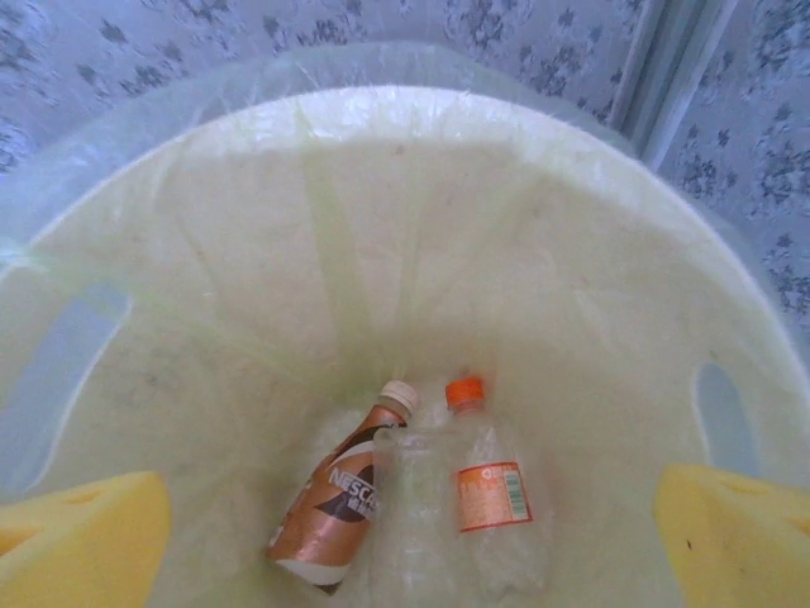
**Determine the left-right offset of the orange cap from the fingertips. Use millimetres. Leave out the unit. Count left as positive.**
-47

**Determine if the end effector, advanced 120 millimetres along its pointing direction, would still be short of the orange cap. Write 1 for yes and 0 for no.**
1

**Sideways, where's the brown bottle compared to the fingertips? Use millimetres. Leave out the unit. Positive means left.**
51

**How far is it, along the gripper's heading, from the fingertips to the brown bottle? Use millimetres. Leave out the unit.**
181

